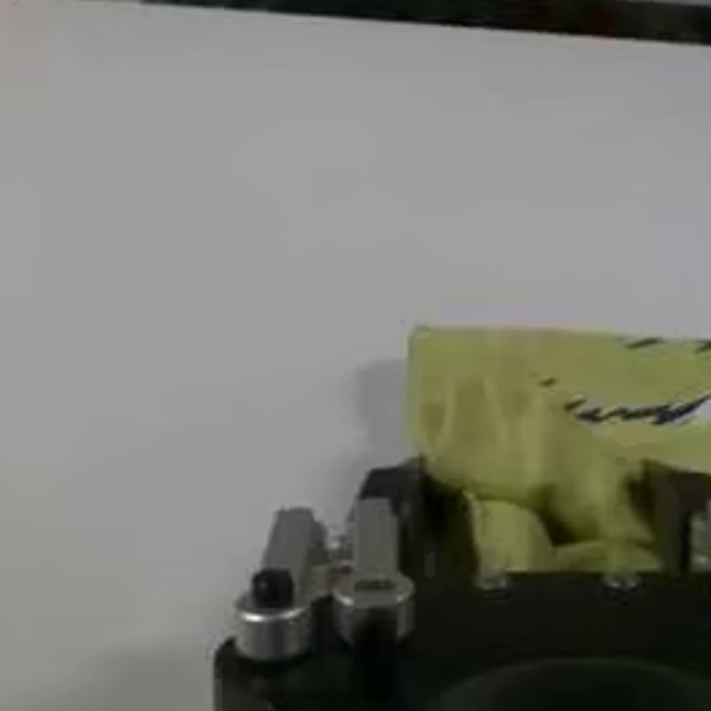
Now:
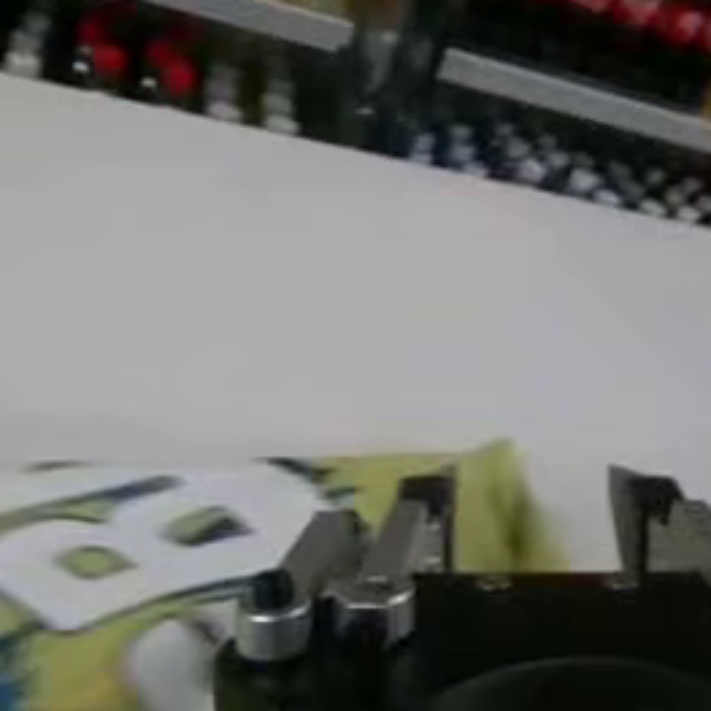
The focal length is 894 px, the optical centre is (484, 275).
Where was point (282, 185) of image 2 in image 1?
out of view
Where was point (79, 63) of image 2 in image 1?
hidden
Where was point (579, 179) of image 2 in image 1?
out of view
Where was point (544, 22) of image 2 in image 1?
out of view
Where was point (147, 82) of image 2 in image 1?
hidden
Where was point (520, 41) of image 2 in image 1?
out of view
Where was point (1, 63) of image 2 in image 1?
hidden
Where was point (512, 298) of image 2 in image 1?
out of view
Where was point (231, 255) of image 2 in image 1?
out of view
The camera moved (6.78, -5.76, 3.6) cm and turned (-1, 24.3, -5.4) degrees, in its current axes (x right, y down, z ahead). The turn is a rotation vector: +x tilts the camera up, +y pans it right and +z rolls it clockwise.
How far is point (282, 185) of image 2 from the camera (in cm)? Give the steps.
Same point in image 1: out of view, so can't triangulate
Depth by eye ≈ 49.3 cm
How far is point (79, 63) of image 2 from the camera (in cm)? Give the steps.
Same point in image 1: hidden, so can't triangulate
Depth by eye ≈ 99.4 cm
